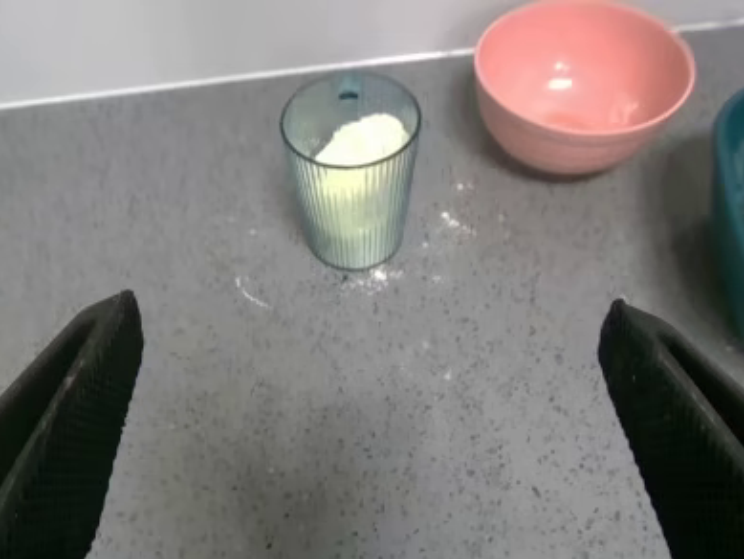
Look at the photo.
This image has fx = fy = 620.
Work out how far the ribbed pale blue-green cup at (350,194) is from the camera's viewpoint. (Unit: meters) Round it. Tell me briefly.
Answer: Measured from the camera, the ribbed pale blue-green cup at (350,194) is 0.37 meters away.
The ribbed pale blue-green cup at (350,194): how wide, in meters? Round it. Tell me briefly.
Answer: Measured across, the ribbed pale blue-green cup at (350,194) comes to 0.07 meters.
